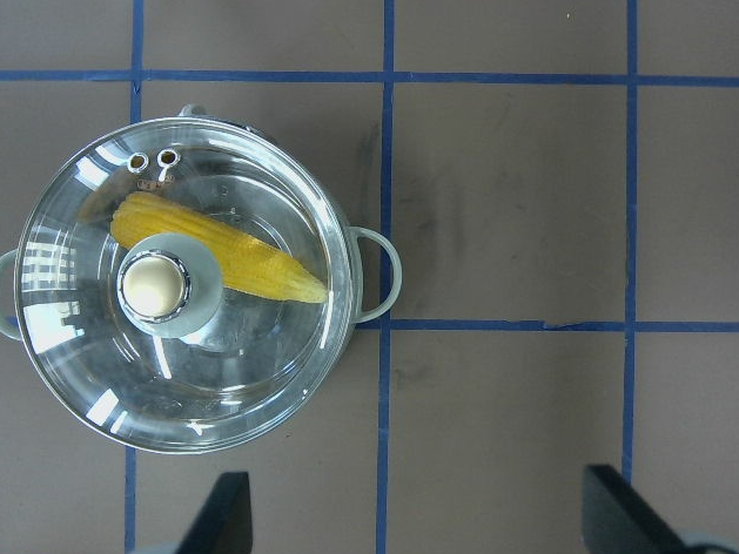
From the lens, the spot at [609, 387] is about 52 cm away.
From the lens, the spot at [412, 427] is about 52 cm away.
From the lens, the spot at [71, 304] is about 42 cm away.
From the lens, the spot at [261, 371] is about 48 cm away.
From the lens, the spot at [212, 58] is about 52 cm away.
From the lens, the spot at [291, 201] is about 46 cm away.
